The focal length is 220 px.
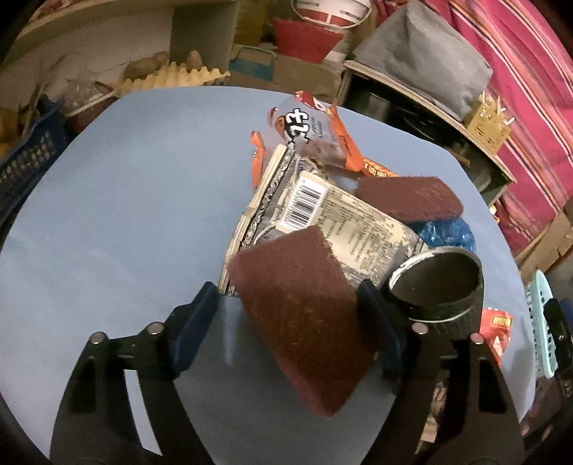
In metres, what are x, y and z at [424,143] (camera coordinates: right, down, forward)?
(0.281, -0.173, 0.364)

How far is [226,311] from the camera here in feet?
0.396

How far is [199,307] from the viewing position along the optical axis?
0.086 metres

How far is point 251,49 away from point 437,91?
63.1 centimetres

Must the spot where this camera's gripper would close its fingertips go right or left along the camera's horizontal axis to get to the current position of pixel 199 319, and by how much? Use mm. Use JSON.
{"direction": "left", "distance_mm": 37}

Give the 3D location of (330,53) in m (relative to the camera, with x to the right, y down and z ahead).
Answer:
(0.167, -0.660, 0.628)

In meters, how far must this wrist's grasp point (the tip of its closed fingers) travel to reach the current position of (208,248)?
0.058

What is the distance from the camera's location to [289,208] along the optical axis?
0.126 meters

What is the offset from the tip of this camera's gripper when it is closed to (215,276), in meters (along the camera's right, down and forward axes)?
(-0.045, -0.004, 0.002)

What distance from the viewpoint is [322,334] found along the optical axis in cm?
8.9

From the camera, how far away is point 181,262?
132mm

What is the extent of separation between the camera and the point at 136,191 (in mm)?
156

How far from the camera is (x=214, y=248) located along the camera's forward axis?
144 millimetres

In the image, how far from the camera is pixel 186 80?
452mm

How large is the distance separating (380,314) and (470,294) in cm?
4.7

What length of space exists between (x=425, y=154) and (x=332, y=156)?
11.65 inches

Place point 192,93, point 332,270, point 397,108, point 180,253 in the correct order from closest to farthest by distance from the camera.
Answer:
point 332,270 → point 180,253 → point 192,93 → point 397,108

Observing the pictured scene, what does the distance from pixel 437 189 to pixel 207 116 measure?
0.267 metres

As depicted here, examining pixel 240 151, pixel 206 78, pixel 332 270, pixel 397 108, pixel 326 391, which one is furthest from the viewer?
pixel 397 108

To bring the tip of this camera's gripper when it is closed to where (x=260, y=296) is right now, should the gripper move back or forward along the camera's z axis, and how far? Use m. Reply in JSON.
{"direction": "back", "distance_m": 0.034}

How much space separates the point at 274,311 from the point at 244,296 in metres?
0.016

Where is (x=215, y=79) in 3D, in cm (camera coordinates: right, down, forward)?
(-20.3, -42.5, 50.6)

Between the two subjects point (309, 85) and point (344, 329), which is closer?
point (344, 329)

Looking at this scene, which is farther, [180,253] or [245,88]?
[245,88]

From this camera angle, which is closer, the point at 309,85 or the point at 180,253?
the point at 180,253

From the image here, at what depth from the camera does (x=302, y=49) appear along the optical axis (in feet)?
1.643

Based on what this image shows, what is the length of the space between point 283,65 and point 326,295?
0.639m
